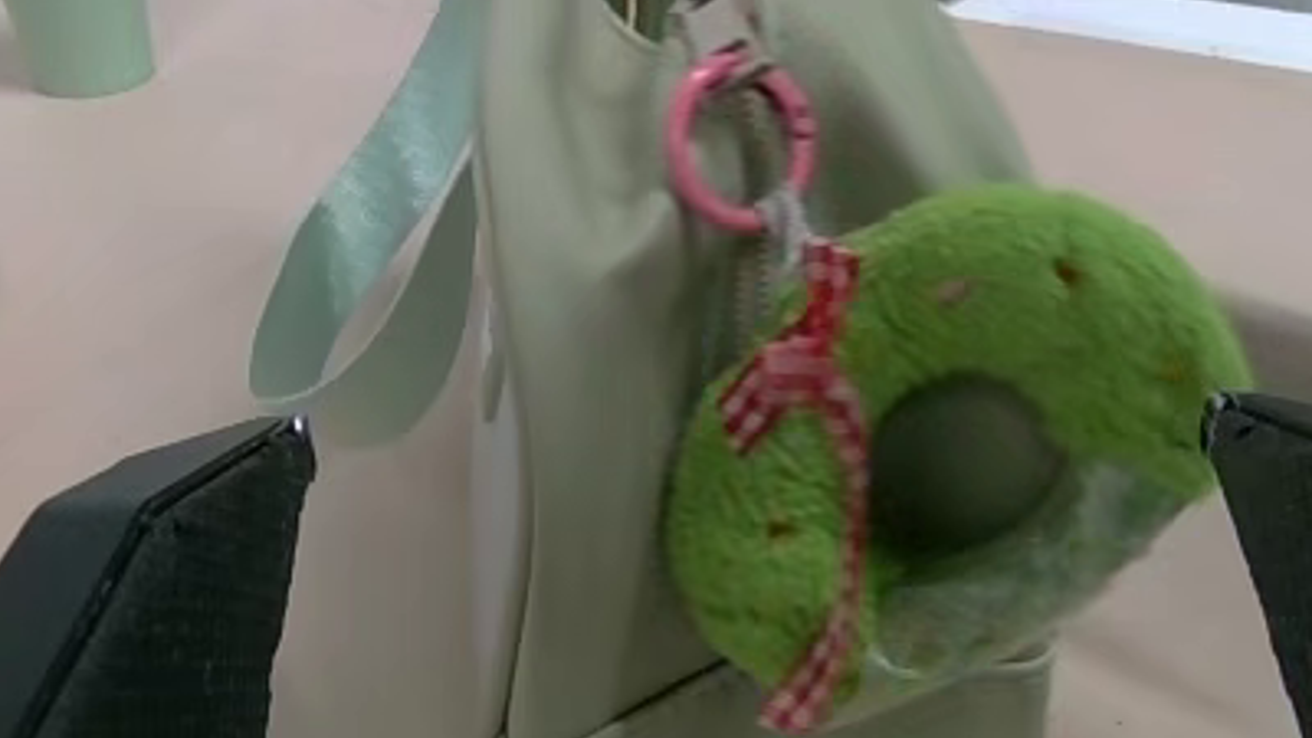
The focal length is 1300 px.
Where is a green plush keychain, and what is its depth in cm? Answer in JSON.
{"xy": [965, 460], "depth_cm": 15.4}
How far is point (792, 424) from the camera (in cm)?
15.2
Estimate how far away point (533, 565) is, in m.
0.167
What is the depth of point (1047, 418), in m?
0.149
